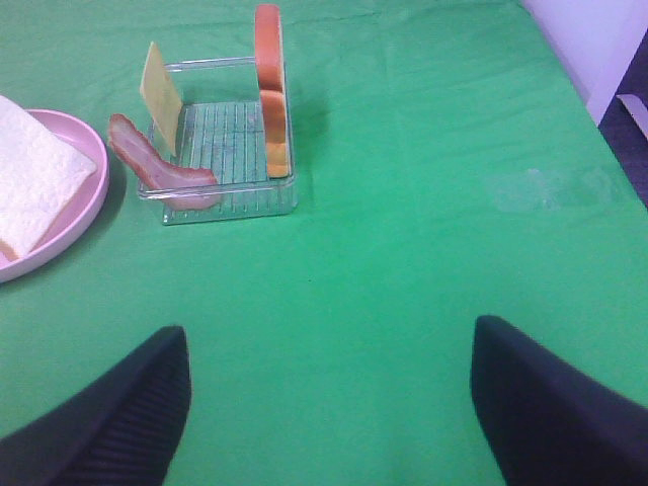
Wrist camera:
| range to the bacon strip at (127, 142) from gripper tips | 35cm. |
